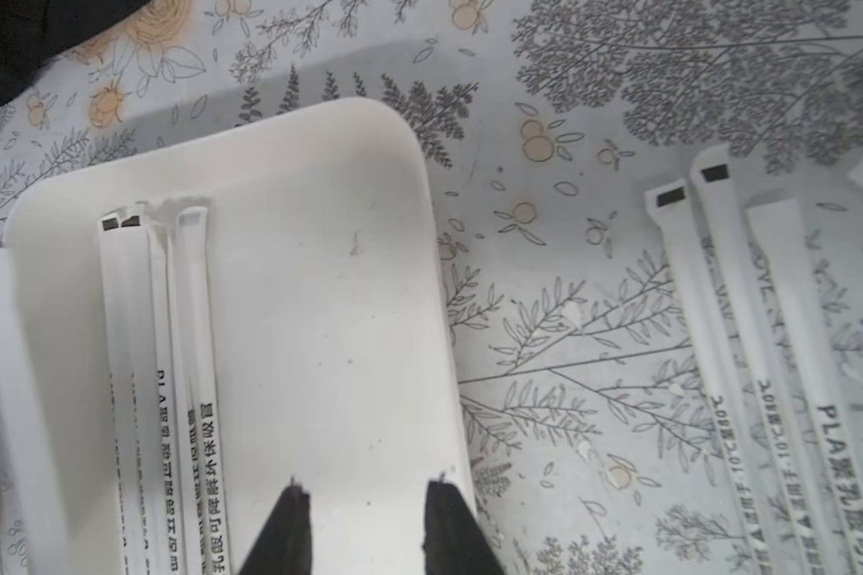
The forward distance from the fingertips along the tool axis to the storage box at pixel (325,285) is 0.118m.
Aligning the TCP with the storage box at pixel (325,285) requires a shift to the left.
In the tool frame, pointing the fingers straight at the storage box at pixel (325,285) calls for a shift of 0.019m left and 0.028m down.
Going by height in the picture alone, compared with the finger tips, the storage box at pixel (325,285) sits higher.
